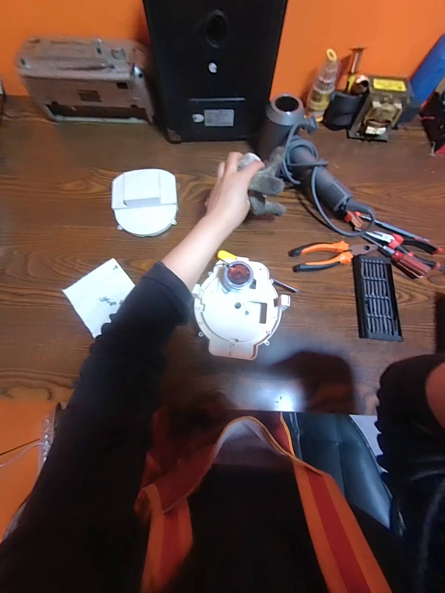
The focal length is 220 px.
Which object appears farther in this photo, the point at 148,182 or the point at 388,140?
the point at 388,140

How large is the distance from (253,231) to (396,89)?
432 mm

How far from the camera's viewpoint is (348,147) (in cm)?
53.2

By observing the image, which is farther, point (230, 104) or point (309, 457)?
point (309, 457)

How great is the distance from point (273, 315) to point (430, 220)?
0.400 m

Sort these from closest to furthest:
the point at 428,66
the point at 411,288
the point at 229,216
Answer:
the point at 229,216, the point at 411,288, the point at 428,66

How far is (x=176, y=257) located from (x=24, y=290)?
309mm

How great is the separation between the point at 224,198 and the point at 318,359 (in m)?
0.299

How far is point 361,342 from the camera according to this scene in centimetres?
37.2

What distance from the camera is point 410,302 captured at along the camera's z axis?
0.394 metres

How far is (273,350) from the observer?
1.214 ft

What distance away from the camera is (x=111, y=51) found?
0.408m

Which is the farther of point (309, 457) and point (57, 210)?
point (309, 457)

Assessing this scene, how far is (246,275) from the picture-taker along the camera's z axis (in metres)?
0.336

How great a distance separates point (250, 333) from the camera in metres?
0.343

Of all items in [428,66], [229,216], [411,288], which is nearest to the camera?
[229,216]

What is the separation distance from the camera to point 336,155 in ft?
1.836

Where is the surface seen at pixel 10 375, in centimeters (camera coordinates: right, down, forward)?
(-34.2, 12.8, 34.8)

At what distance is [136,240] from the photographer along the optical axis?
0.418 metres

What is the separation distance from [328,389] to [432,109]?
686 millimetres

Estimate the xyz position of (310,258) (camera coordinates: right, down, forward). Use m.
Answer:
(0.171, -0.073, 0.418)

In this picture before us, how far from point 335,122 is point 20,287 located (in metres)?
0.757

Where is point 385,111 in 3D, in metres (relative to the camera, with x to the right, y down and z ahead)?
(0.343, -0.390, 0.453)
